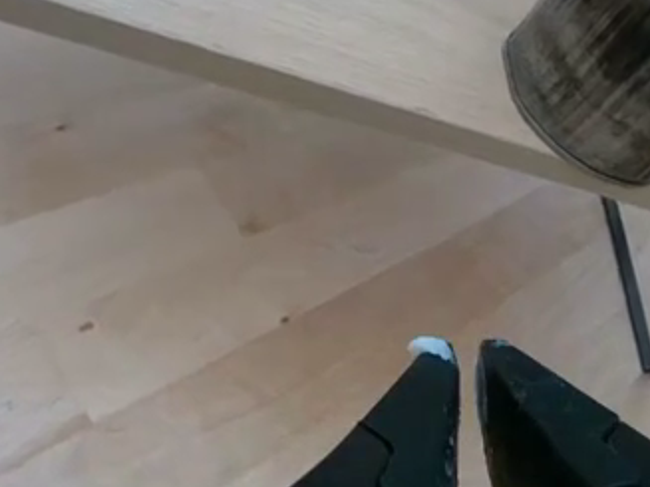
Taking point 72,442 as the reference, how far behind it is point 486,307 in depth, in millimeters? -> 100
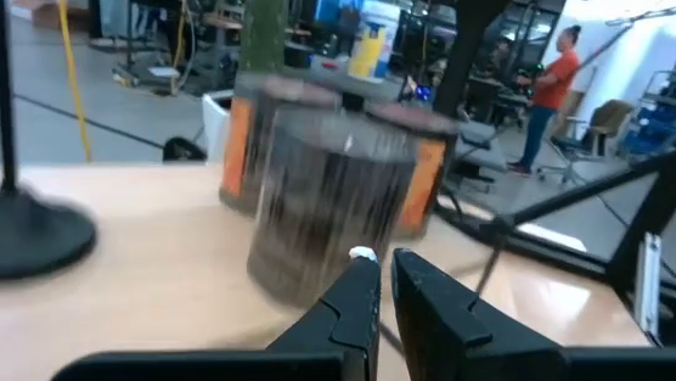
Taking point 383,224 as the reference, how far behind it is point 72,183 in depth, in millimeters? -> 67
